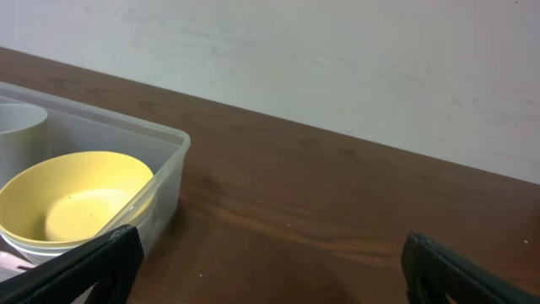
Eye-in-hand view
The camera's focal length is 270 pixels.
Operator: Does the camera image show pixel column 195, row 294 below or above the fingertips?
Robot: below
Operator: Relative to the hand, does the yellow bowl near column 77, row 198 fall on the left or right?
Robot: left
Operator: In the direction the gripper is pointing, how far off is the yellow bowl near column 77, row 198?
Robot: 145 mm
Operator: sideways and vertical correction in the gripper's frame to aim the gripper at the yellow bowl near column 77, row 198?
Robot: 184 mm to the left, 79 mm down
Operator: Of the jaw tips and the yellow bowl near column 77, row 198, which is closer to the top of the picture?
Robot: the yellow bowl near column 77, row 198
